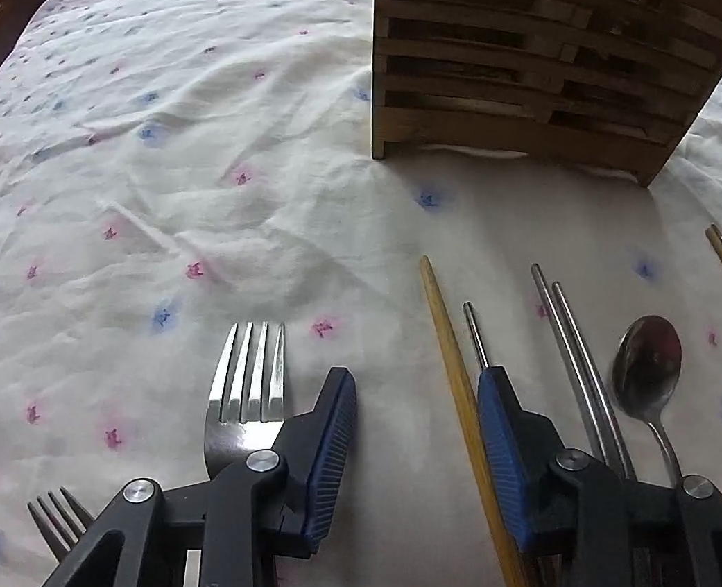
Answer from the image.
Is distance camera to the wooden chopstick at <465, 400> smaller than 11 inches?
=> Yes
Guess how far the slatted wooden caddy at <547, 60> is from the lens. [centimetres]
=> 12.7 centimetres
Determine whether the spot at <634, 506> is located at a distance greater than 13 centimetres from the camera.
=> No
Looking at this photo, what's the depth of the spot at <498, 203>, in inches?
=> 6.4 inches
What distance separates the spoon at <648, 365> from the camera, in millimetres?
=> 116 millimetres
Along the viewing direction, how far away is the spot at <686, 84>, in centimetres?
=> 12.0 centimetres
